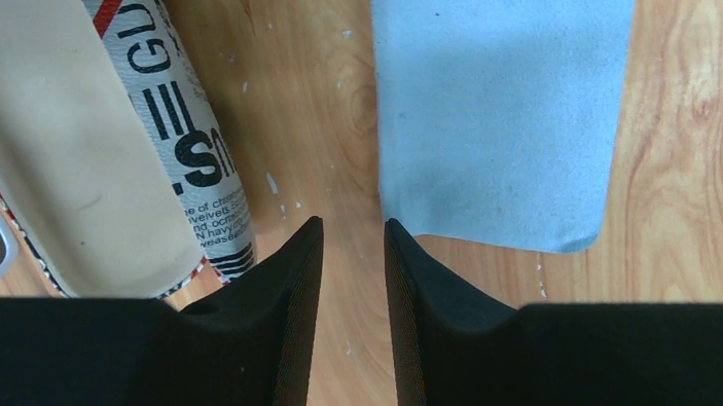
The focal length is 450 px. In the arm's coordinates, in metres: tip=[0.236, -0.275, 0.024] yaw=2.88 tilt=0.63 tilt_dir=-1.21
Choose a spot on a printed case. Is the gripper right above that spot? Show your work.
Printed case: pixel (42, 112)
Where the gripper would land: (365, 205)
Offset right in the picture ~ -0.119 m
Offset up in the picture ~ 0.028 m
Picture right, in the arm's axes = (cos(yaw), sin(yaw)) = (cos(2.88), sin(2.88)) = (-0.966, 0.259)
Picture up, in the arm's axes = (-sin(yaw), cos(yaw)) = (-0.259, -0.966)
Move = offset right * picture right + offset up * picture up = -0.119 * (-0.966, 0.259) + 0.028 * (-0.259, -0.966) = (0.108, -0.058) m
Target = tip + move = (0.236, -0.275) + (0.108, -0.058) = (0.344, -0.333) m
Distance to move = sqrt(0.108**2 + (-0.058)**2) = 0.123 m
Lined up (within 0.02 m)? 0.123 >= 0.02, so no
